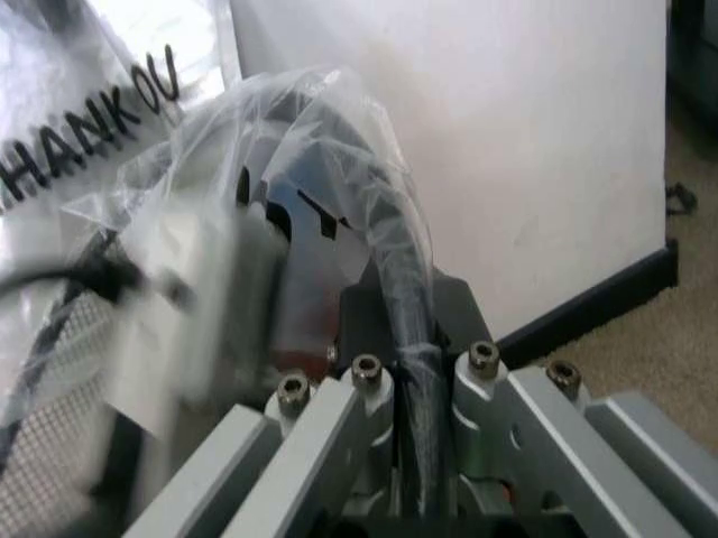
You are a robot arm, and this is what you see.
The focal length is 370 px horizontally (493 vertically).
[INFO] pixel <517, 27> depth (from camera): 350 mm.
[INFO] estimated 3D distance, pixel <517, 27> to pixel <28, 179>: 444 mm.
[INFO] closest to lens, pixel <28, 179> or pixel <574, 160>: Pixel <28, 179>.
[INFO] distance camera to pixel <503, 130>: 388 mm.
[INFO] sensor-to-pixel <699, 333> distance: 436 mm.
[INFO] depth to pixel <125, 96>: 316 mm.
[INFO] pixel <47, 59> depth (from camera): 290 mm.
